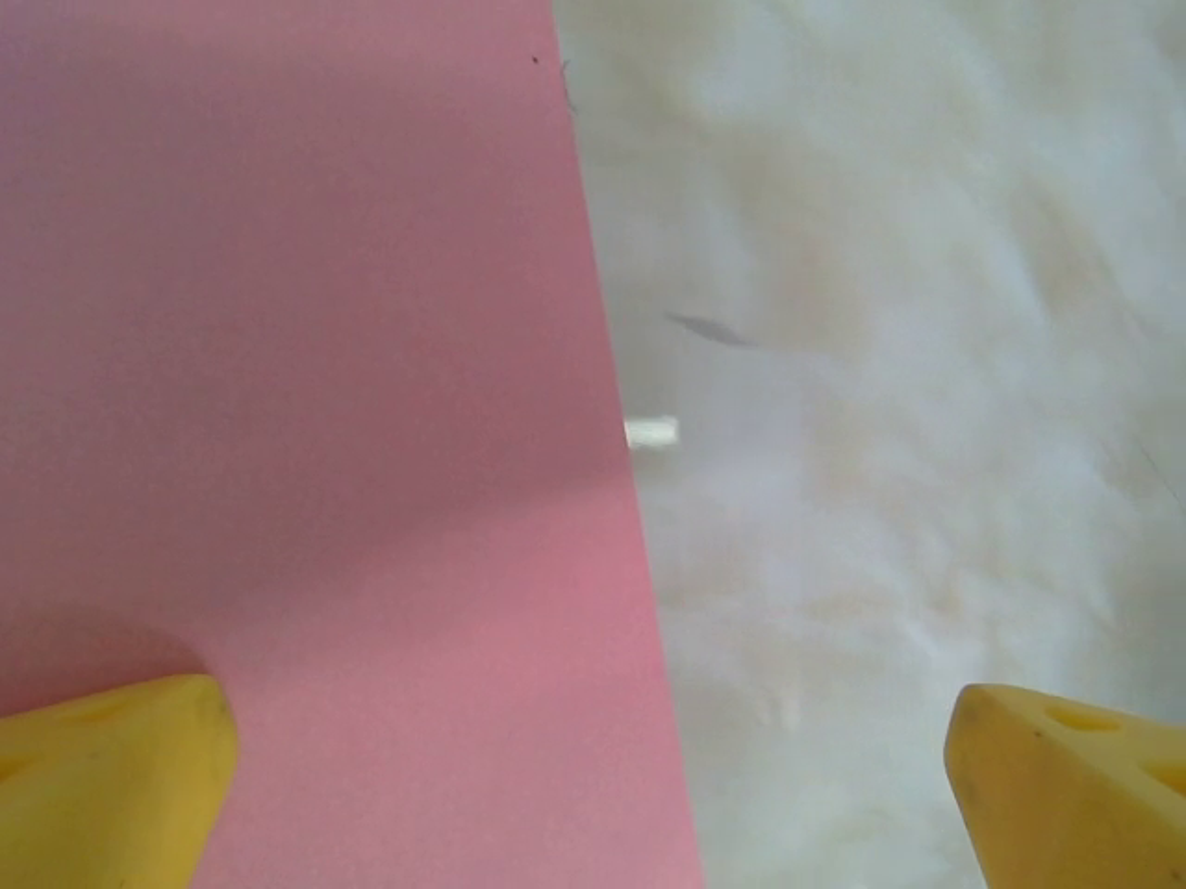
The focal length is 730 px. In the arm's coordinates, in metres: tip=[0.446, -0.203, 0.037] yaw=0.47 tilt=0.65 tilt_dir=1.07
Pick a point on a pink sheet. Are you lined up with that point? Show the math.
Pink sheet: pixel (315, 467)
Spot straight below the gripper: (518, 666)
Gap right in the picture ~ -0.028 m
Gap up in the picture ~ 0.032 m
Picture right, in the arm's axes = (cos(yaw), sin(yaw)) = (cos(0.47), sin(0.47)) = (0.892, 0.453)
Picture up, in the arm's axes = (-sin(yaw), cos(yaw)) = (-0.453, 0.892)
Move = gap right * picture right + gap up * picture up = -0.028 * (0.892, 0.453) + 0.032 * (-0.453, 0.892) = (-0.039, 0.016) m
New position = tip + move = (0.446, -0.203) + (-0.039, 0.016) = (0.407, -0.187) m
Distance to move = sqrt((-0.039)**2 + 0.016**2) = 0.042 m
Lined up (within 0.02 m)? 0.042 >= 0.02, so no
